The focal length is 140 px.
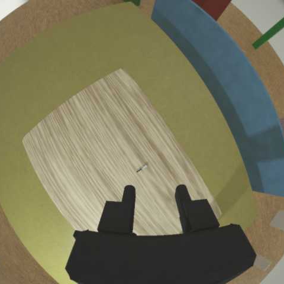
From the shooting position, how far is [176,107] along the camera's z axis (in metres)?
0.406

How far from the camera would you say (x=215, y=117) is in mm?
422

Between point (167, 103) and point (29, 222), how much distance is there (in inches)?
24.85

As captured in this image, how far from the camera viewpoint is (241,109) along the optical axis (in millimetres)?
487

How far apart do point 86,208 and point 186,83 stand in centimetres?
51.1

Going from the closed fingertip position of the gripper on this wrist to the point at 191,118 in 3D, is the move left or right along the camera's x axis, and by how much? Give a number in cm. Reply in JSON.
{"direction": "right", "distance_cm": 14.3}

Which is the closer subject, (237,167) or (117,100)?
(117,100)

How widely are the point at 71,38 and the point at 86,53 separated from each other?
13.7 centimetres

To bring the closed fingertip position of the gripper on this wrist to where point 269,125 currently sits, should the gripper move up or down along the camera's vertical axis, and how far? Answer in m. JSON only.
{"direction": "up", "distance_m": 0.115}

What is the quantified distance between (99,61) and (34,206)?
532 millimetres

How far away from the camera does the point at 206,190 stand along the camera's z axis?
389 millimetres

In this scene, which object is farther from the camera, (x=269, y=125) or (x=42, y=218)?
(x=269, y=125)

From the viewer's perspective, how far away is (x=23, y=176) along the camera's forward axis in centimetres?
32.3

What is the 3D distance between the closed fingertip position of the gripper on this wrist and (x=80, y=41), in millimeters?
577

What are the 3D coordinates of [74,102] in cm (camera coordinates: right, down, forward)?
(-20.7, -12.1, 36.9)

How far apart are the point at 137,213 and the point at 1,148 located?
1.784ft

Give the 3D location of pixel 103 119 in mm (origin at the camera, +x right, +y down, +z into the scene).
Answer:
(-110, -63, 375)

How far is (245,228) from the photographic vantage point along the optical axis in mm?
396

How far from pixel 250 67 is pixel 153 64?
37.2 centimetres

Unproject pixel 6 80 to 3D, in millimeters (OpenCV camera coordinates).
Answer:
(-593, -263, 339)

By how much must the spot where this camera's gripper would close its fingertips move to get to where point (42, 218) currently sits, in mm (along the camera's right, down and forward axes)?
(-341, 201, 193)

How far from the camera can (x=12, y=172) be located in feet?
1.041

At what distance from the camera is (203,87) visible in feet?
1.406

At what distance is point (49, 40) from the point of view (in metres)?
0.380
